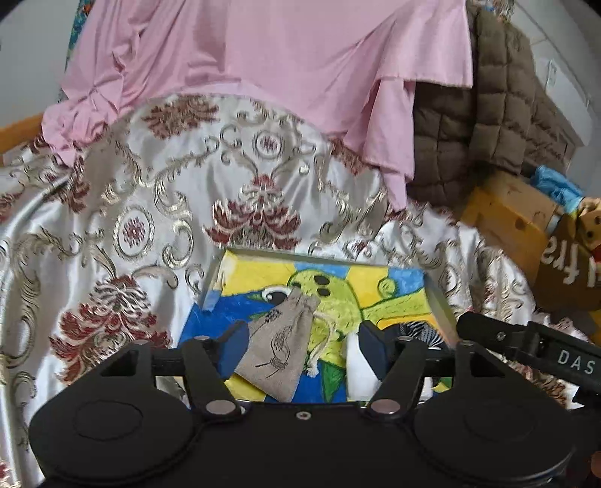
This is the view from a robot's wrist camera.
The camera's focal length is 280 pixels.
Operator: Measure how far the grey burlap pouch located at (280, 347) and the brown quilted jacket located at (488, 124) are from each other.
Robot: ~63.9 cm
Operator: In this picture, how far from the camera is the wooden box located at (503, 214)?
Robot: ~52.1 cm
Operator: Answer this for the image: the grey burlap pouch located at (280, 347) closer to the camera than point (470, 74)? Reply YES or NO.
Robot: YES
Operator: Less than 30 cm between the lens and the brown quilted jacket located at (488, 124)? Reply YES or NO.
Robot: NO
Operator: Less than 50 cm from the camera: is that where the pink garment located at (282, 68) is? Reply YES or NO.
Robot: NO
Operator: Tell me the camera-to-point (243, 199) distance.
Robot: ~46.3 cm
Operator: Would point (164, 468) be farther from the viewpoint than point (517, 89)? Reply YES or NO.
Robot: NO
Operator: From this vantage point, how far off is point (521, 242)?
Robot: ~46.8 cm
